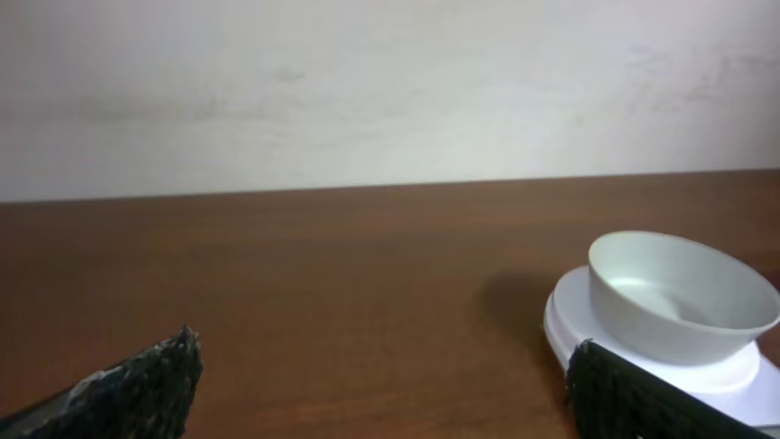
To get to the white scale at column 735, row 384, does the bowl at column 684, row 304 need to travel up or down in the frame?
a. down b. up
Answer: a. down
jaws left of the white scale at column 735, row 384?
a. Yes b. No
Answer: a. Yes
Is it necessary for the bowl at column 684, row 304 to move right to become aligned with the motionless gripper?
a. Yes b. No
Answer: b. No
